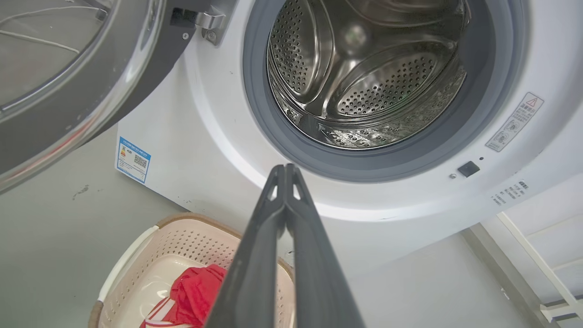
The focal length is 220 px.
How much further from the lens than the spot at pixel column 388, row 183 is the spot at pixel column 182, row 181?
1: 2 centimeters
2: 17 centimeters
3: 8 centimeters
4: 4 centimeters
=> 3
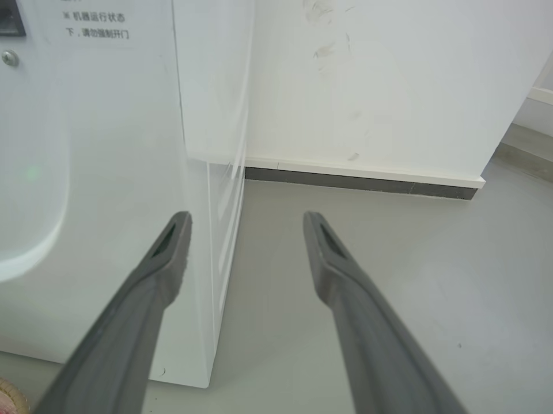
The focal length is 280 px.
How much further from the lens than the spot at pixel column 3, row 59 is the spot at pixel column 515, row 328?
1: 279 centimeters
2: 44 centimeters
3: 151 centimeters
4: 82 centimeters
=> 2
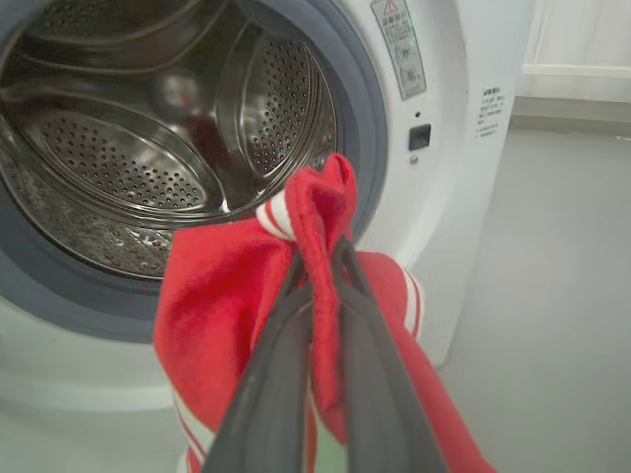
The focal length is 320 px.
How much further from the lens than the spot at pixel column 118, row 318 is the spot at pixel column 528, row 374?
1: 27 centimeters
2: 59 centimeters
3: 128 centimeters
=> 1
